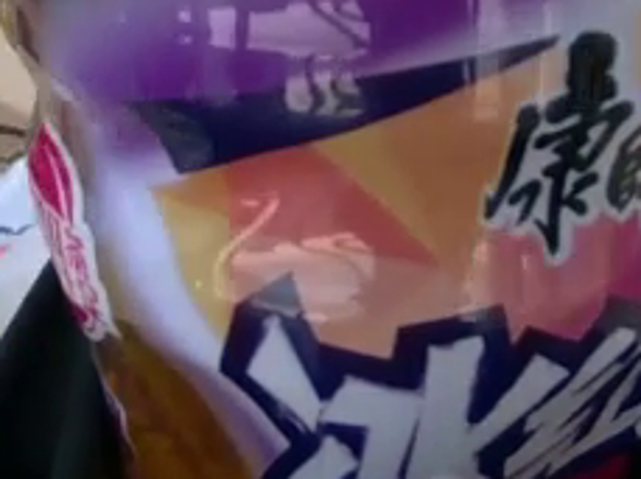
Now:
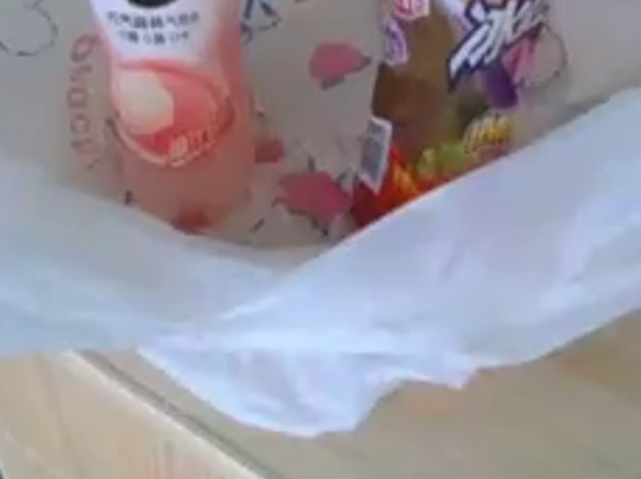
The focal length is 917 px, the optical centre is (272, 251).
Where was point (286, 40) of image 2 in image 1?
out of view
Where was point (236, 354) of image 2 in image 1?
out of view
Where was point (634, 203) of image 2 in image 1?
out of view
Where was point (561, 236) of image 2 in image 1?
out of view
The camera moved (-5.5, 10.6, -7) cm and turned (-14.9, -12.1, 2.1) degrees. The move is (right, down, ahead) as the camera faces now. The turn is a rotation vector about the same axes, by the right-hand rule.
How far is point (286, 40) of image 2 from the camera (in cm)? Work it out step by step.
Match in image 1: out of view, so can't triangulate
Depth by eye ≈ 45.4 cm
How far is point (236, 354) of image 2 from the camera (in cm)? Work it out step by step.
Match in image 1: out of view, so can't triangulate
Depth by eye ≈ 29.7 cm
